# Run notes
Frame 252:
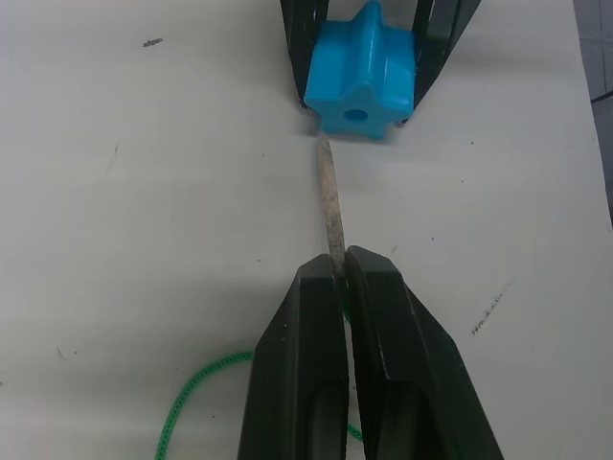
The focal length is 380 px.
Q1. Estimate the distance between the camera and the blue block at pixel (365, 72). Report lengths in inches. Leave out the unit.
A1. 4.1

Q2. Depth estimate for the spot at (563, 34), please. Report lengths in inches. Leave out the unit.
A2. 5.9

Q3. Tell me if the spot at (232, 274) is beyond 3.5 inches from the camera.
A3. yep

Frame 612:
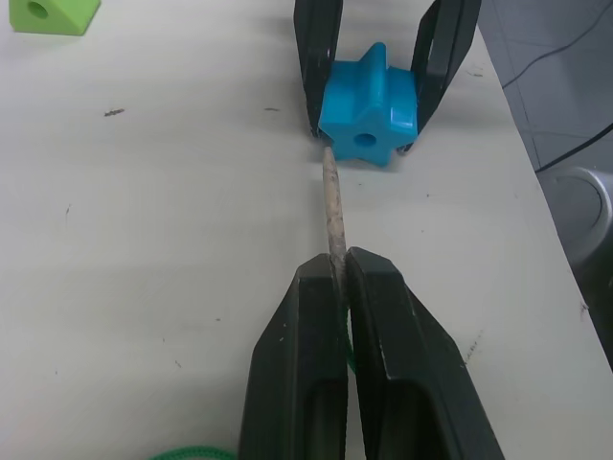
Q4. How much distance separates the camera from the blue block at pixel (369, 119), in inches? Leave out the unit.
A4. 5.0

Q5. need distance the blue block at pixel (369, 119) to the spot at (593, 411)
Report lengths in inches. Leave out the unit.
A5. 4.3

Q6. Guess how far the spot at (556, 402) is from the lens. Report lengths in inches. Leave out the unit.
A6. 4.2

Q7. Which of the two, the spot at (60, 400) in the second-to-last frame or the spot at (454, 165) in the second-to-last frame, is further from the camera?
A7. spot at (454, 165) in the second-to-last frame

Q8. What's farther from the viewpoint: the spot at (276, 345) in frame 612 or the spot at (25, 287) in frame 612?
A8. spot at (25, 287) in frame 612

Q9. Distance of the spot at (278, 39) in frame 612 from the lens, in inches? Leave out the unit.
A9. 7.0

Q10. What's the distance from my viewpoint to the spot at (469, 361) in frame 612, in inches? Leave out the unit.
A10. 4.4

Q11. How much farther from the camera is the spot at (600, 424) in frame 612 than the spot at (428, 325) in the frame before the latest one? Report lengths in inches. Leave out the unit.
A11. 1.3

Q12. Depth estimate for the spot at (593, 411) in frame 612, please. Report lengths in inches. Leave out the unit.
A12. 4.1

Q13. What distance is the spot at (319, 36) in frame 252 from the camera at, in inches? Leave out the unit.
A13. 4.7

